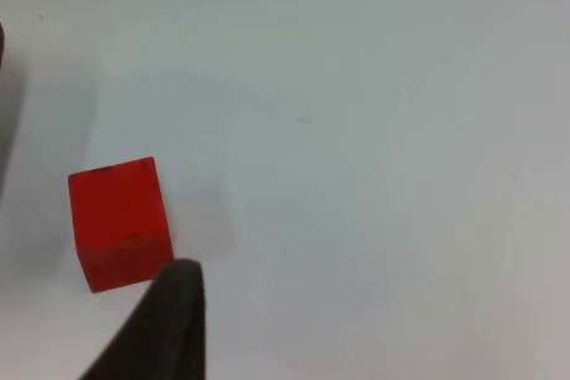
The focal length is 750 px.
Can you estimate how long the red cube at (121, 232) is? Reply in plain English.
Roughly 6.6 cm at its longest.

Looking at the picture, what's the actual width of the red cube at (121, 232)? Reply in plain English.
It measures about 4.7 cm.

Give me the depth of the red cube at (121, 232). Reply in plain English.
It's about 38.9 cm away.

